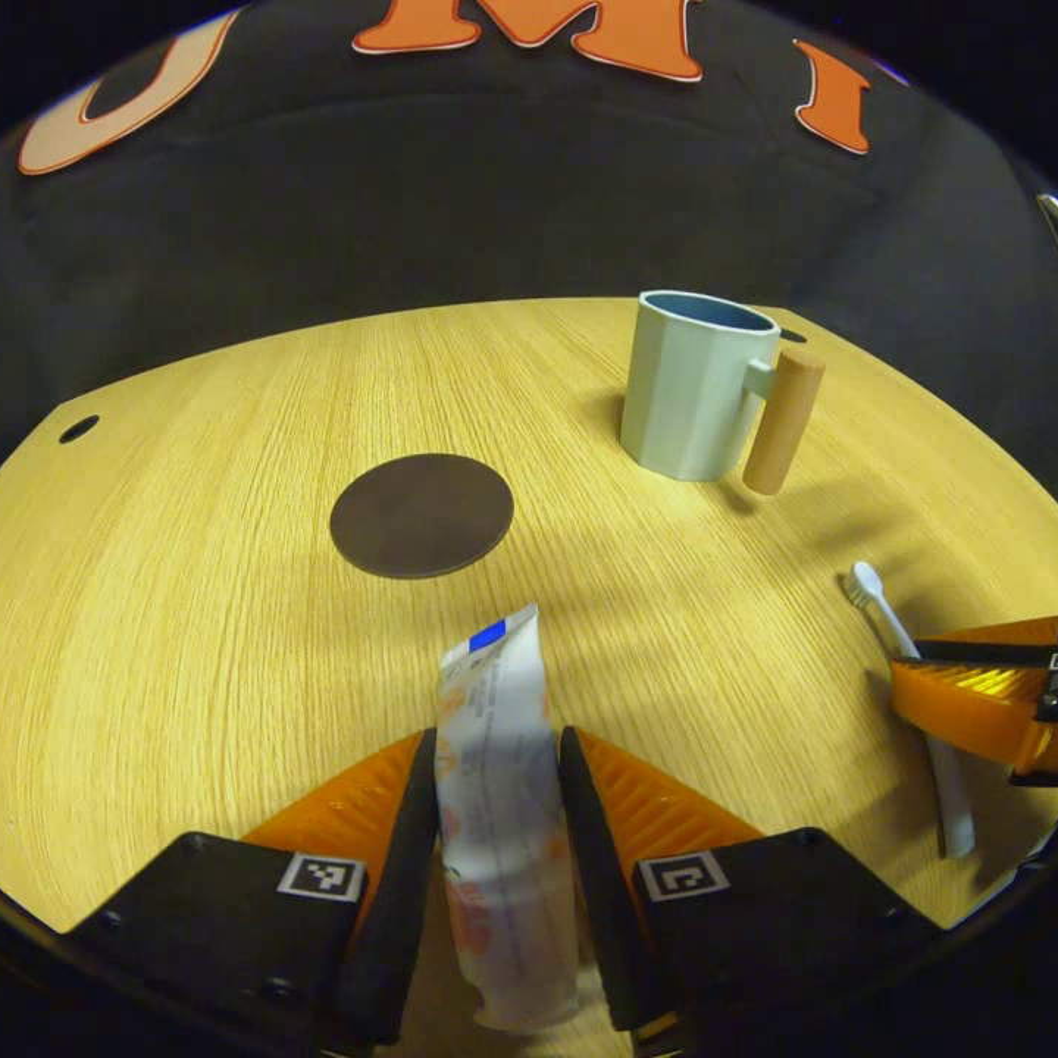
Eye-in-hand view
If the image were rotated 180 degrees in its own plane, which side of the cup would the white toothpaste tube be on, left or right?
Right

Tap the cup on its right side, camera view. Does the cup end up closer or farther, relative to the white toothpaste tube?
Closer

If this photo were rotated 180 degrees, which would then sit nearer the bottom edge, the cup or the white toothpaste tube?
The cup

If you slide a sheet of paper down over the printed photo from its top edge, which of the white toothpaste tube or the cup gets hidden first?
The cup

